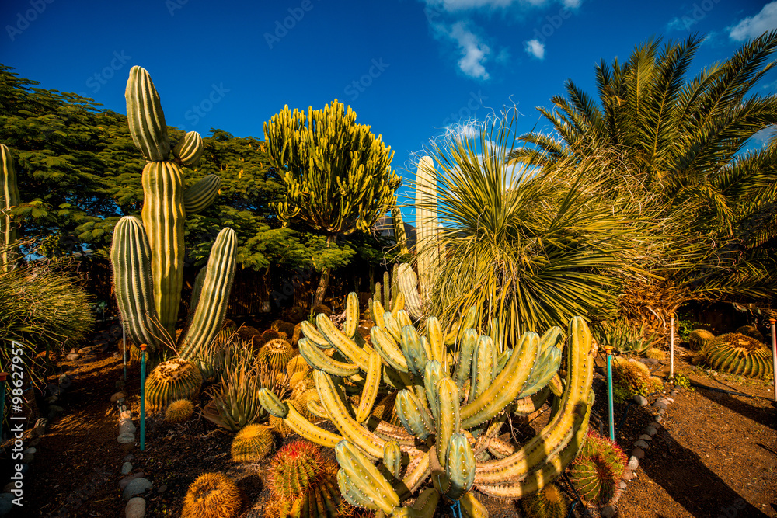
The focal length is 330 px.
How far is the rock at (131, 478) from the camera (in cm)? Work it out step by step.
Edges: (119, 487), (142, 472)
True size ≈ 24.0 cm
Size in pixels = √((142 − 119)² + (487 − 472)²) = 27 px
Depth = focal length × true size / size in pixels = 330 × 24.0 / 27 = 293.3 cm
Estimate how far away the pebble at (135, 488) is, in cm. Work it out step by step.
Edges: (122, 497), (152, 483)
True size ≈ 27.0 cm
Size in pixels = √((152 − 122)² + (497 − 483)²) = 33 px
Depth = focal length × true size / size in pixels = 330 × 27.0 / 33 = 270.0 cm
